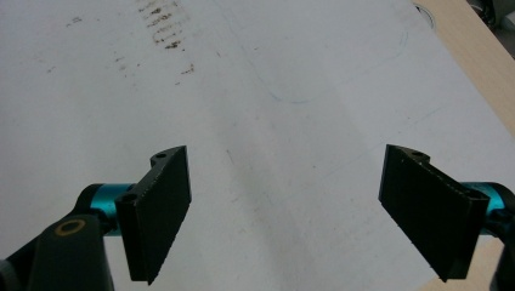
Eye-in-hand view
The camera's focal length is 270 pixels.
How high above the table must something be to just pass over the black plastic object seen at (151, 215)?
Its top is 16.1 cm up.

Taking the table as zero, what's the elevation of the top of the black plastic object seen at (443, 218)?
It reaches 16.8 cm.

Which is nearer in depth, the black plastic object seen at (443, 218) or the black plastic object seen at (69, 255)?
Closer: the black plastic object seen at (69, 255)

